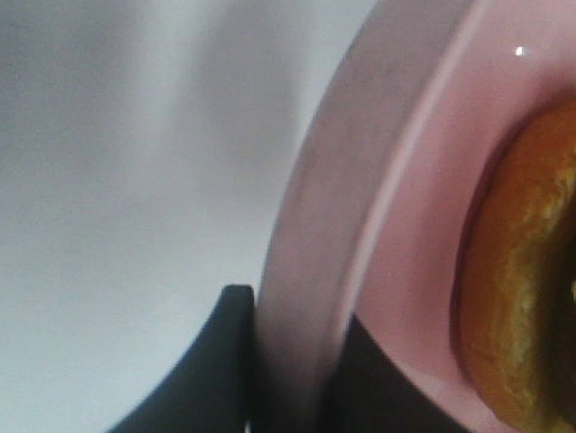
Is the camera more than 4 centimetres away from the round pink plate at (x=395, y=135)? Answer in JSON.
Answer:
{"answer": true}
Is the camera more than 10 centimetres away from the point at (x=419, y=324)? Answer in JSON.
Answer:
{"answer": true}
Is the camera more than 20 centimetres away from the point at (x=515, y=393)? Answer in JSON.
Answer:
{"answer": false}
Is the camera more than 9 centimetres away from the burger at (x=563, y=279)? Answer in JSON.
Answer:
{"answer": true}
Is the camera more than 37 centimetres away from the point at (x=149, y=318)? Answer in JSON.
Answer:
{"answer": false}
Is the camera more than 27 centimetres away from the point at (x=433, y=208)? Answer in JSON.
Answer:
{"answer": false}
